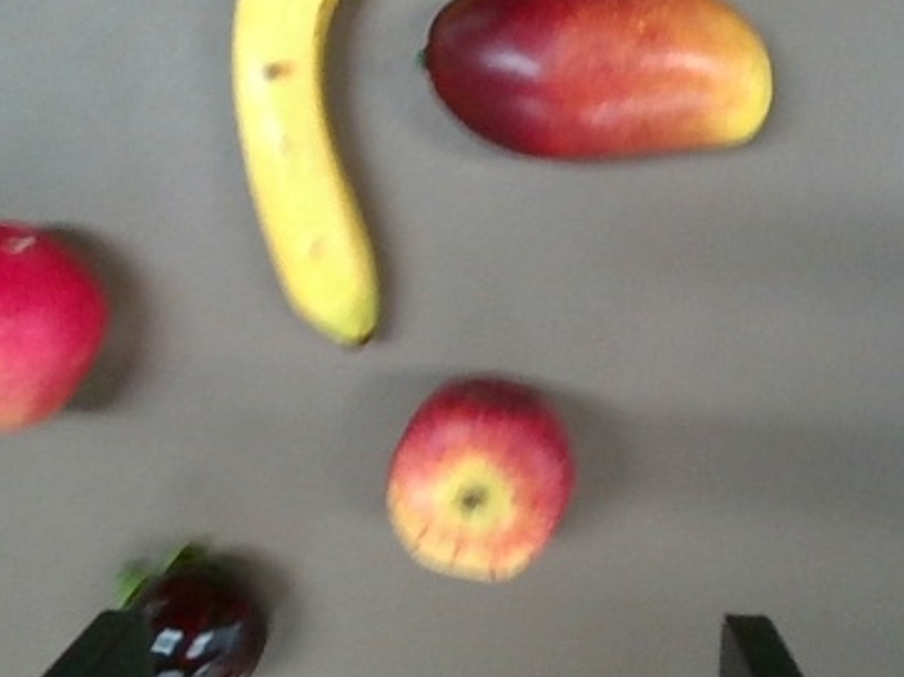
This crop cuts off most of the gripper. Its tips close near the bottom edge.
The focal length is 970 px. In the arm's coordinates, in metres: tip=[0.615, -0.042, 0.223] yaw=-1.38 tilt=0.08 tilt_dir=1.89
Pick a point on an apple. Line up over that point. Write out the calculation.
Apple: at (479, 471)
Where the gripper would land: (509, 425)
Gap right in the image ≈ -0.010 m
Gap up in the image ≈ -0.015 m
Image right, in the arm's axes = (cos(yaw), sin(yaw)) = (cos(-1.38), sin(-1.38)) = (0.190, -0.982)
Image up, in the arm's axes = (-sin(yaw), cos(yaw)) = (0.982, 0.190)
Move = gap right · image right + gap up · image up = -0.010 · (0.190, -0.982) + (-0.015) · (0.982, 0.190) = (-0.017, 0.007) m
Target = tip + move = (0.615, -0.042) + (-0.017, 0.007) = (0.598, -0.035) m
Distance to move = √((-0.017)² + 0.007²) = 0.018 m
Lined up already (within 0.02 m)? 0.018 < 0.02, so yes
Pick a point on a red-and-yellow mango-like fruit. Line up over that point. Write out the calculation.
Red-and-yellow mango-like fruit: at (596, 65)
Where the gripper would land: (509, 425)
Gap right in the image ≈ 0.032 m
Gap up in the image ≈ 0.124 m
Image right, in the arm's axes = (cos(yaw), sin(yaw)) = (cos(-1.38), sin(-1.38)) = (0.190, -0.982)
Image up, in the arm's axes = (-sin(yaw), cos(yaw)) = (0.982, 0.190)
Move = gap right · image right + gap up · image up = 0.032 · (0.190, -0.982) + 0.124 · (0.982, 0.190) = (0.128, -0.008) m
Target = tip + move = (0.615, -0.042) + (0.128, -0.008) = (0.743, -0.050) m
Distance to move = √(0.128² + (-0.008)²) = 0.128 m
Lined up already (within 0.02 m)? 0.128 ≥ 0.02, so no
